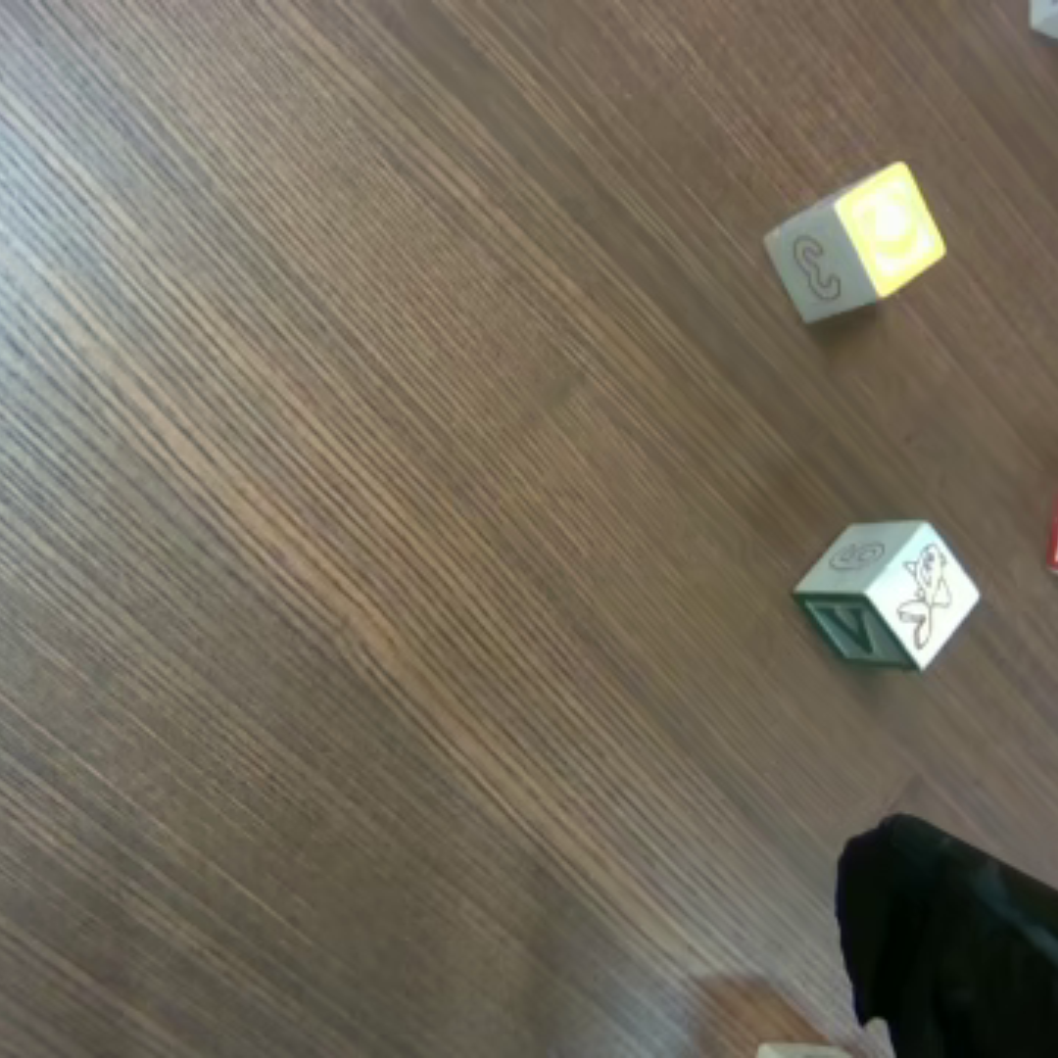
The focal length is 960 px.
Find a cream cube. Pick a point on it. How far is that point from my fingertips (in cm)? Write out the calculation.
Where the fingertips would meet: at (396, 870), depth ~ 9.5 cm
Cream cube: at (886, 592), depth ~ 25.7 cm
Forward = object depth - fingertip depth = 25.7 - 9.5 = 16.2 cm
Right of the fingertips ~ 13.1 cm
Down from the fingertips ~ -1.8 cm
Total distance = sqrt(forward**2 + right**2 + down**2) = sqrt(16.2**2 + 13.1**2 + (-1.8)**2) = 20.9 cm
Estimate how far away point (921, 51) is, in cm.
31.2
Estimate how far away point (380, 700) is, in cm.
24.2
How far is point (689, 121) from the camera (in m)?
0.281
